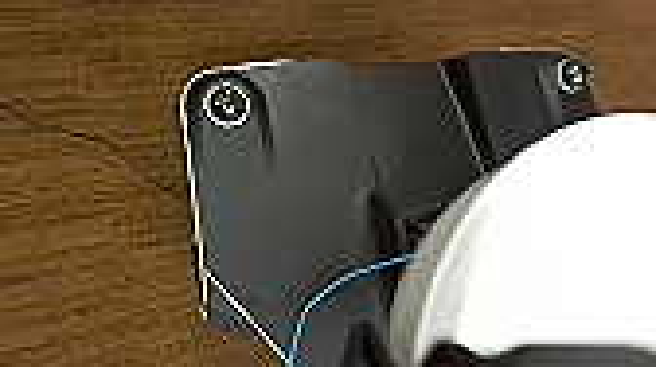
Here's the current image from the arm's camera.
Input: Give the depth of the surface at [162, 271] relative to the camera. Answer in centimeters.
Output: 55.3 centimeters.
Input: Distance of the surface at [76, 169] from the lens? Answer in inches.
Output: 22.9 inches.
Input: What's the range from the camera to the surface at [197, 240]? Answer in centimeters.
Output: 40.4 centimeters.
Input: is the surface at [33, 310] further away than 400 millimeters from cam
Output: Yes.
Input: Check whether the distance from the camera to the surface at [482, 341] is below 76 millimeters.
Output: No.
